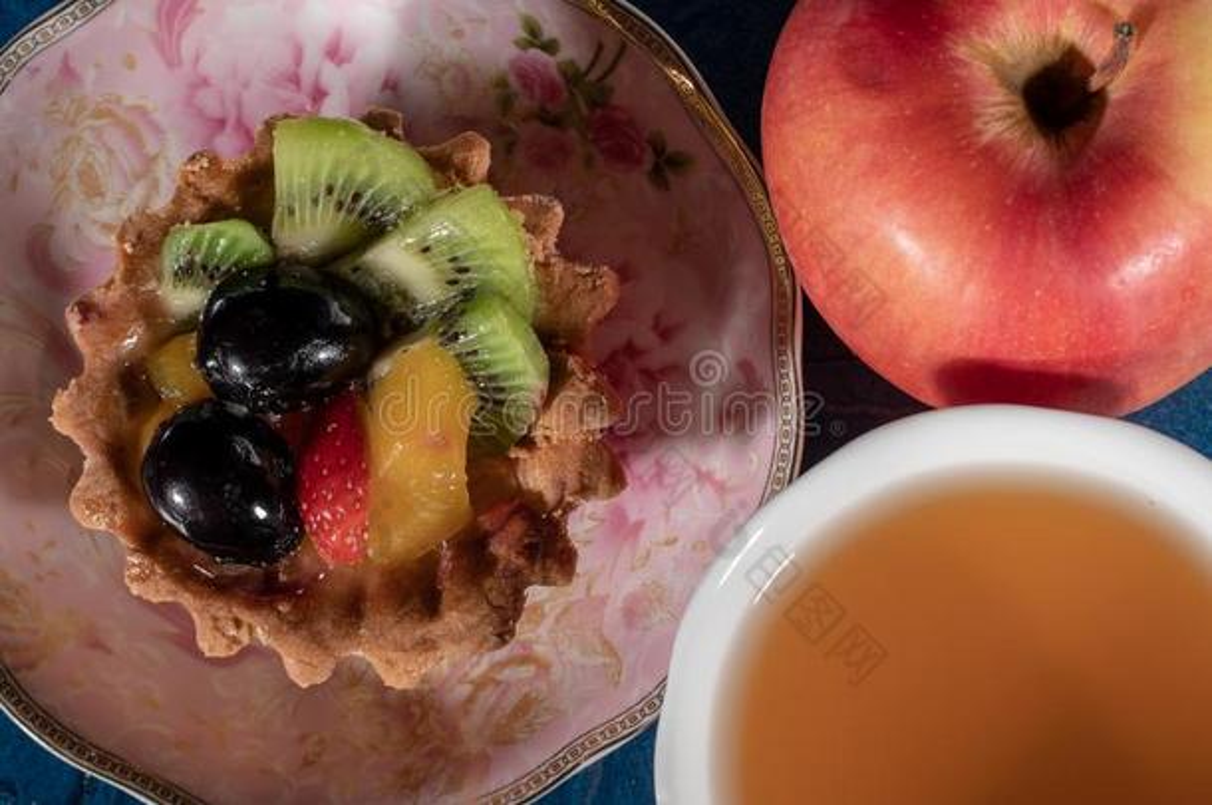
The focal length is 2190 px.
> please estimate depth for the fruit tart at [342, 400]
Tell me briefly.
Along the camera's viewing axis, the fruit tart at [342, 400] is 13 inches out.
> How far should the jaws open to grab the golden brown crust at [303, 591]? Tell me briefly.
The width of the golden brown crust at [303, 591] is 3 inches.
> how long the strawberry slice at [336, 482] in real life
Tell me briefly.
The longest side of the strawberry slice at [336, 482] is approximately 1 inch.
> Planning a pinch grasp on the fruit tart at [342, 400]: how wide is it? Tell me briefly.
The fruit tart at [342, 400] is roughly 3 inches across.
